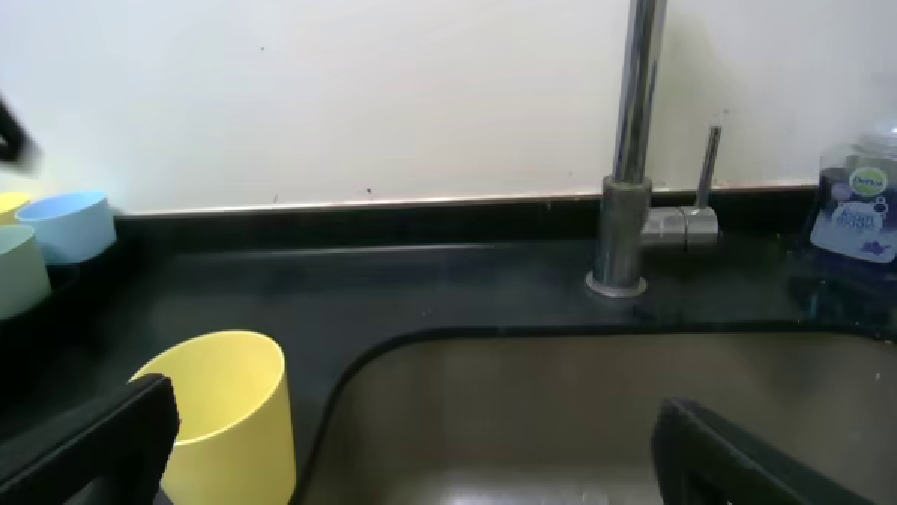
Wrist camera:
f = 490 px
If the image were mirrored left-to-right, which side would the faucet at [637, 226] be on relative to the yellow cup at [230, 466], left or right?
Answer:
left
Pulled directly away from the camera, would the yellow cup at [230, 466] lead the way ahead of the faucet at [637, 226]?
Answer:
no
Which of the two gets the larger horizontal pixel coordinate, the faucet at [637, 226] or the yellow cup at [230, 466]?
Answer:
the faucet
